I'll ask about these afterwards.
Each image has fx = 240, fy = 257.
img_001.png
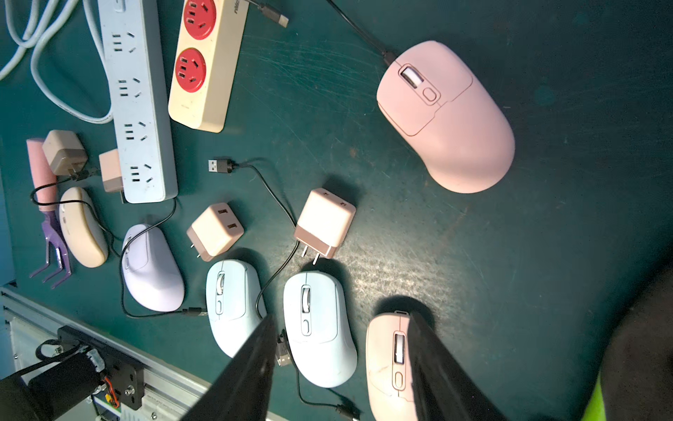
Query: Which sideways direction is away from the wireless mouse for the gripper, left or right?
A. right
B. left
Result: B
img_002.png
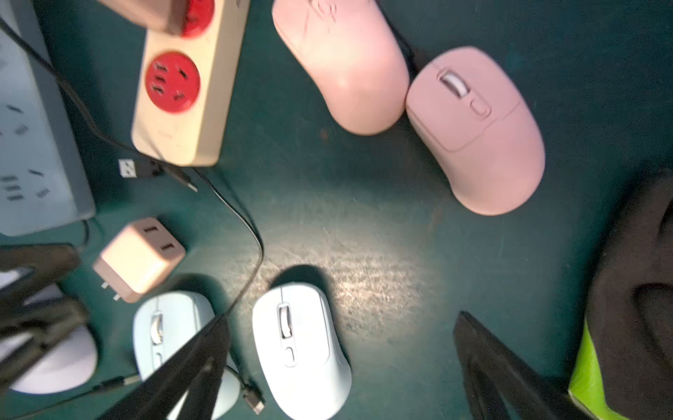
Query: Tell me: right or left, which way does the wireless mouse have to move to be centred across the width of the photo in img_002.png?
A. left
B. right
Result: A
